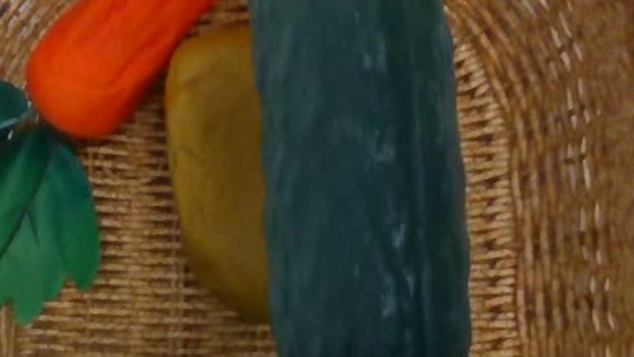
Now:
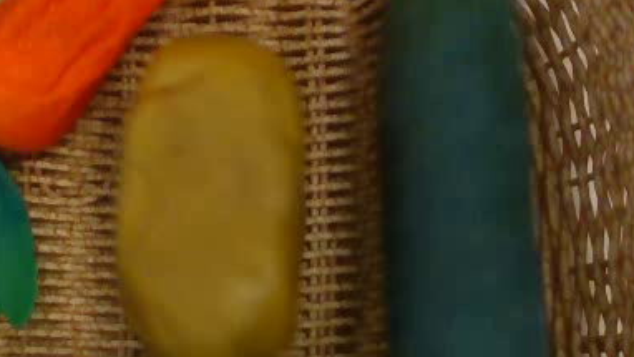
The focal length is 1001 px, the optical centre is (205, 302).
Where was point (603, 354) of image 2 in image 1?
[593, 310]
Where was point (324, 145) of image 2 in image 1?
hidden
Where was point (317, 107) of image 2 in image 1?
hidden
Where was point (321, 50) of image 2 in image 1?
hidden
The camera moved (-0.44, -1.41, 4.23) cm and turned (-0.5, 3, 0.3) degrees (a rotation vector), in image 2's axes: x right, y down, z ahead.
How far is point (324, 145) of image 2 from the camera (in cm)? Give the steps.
Match in image 1: hidden, so can't triangulate
Depth ≈ 29.7 cm
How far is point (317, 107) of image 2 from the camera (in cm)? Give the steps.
Match in image 1: hidden, so can't triangulate
Depth ≈ 29.9 cm
